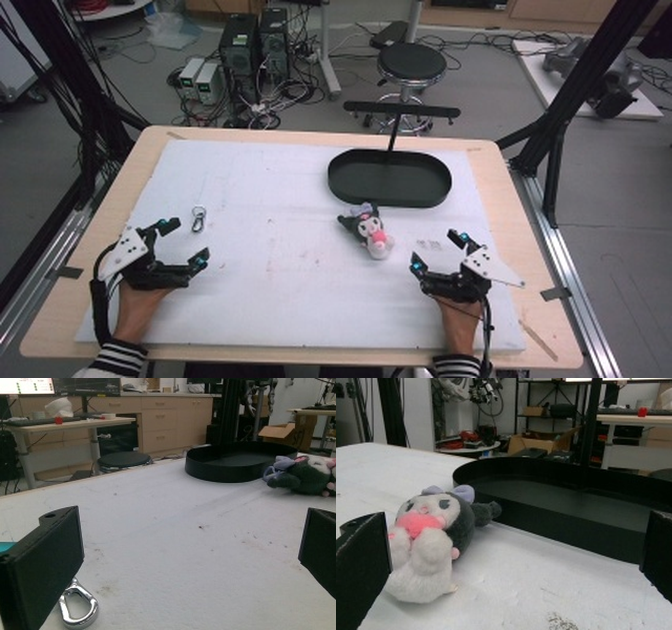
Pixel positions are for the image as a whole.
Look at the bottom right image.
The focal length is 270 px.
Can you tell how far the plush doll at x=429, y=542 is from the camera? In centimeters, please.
approx. 15.2 cm

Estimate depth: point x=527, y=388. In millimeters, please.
approx. 3391 mm

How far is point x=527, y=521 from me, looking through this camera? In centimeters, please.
approx. 26.2 cm

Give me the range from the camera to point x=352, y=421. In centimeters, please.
approx. 203.1 cm

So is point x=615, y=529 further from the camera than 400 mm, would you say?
no

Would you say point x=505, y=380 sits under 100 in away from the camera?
no

